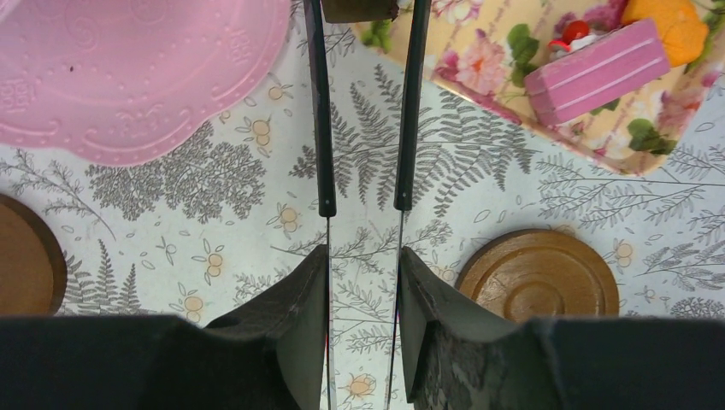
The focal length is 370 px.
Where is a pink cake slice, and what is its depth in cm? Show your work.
Position in the image: (605, 70)
Opposite edges: (584, 47), (610, 101)
Apparent size = √((610 − 584)² + (101 − 47)²) = 60 px
Real size ≈ 3.3 cm
Depth = focal length × real size / apparent size = 370 × 3.3 / 60 = 20.4 cm
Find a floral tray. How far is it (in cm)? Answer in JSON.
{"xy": [627, 132], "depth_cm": 23.3}
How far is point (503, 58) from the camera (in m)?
0.23
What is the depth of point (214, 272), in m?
0.26
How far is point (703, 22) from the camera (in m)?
0.21
